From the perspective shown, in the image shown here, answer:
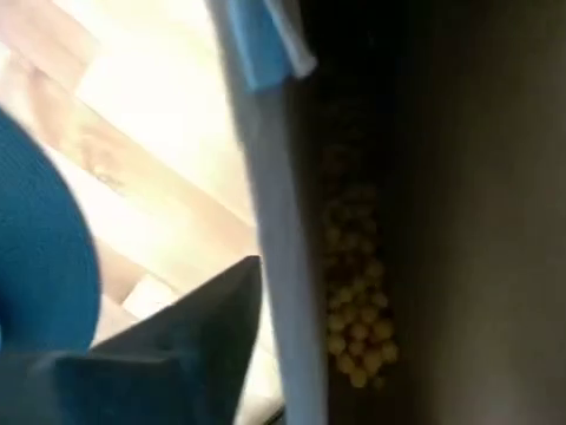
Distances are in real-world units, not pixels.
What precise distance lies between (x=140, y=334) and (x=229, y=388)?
25 mm

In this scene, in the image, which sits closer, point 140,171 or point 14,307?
point 140,171

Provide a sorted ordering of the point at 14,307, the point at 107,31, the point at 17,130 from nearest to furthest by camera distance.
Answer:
the point at 107,31 < the point at 17,130 < the point at 14,307

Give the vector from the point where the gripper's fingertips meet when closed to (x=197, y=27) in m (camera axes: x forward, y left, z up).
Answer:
(0.172, 0.081, 0.151)

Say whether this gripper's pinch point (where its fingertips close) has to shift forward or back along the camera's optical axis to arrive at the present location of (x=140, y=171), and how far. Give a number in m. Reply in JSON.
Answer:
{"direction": "forward", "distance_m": 0.213}

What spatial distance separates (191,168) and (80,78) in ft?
0.337

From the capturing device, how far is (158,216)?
0.333m

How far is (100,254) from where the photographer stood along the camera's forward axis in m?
0.350

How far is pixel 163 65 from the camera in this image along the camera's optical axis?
291 millimetres

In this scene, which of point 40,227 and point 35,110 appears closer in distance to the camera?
point 35,110

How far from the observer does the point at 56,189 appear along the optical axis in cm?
32.9

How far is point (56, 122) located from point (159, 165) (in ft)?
0.276

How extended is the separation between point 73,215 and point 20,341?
0.150 metres

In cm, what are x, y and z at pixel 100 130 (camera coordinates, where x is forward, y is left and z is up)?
(31.2, 14.1, 6.4)

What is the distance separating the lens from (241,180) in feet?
1.037

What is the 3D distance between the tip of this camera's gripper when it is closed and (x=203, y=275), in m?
0.260

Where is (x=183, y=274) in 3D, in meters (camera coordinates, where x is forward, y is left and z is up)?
(0.350, 0.087, -0.055)

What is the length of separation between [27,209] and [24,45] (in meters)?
0.129

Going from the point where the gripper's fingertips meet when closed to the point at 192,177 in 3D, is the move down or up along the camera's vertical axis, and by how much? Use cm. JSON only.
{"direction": "up", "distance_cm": 4.7}

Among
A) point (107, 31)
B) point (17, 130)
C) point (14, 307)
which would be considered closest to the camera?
point (107, 31)

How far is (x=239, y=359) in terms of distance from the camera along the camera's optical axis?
3.41 inches

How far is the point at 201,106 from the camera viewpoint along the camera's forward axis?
11.75 inches

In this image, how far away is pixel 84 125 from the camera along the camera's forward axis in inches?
12.27

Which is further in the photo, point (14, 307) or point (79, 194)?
point (14, 307)

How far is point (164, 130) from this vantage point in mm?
307

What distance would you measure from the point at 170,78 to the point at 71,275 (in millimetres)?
198

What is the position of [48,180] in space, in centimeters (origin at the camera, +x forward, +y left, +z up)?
(32.7, 18.9, 2.6)
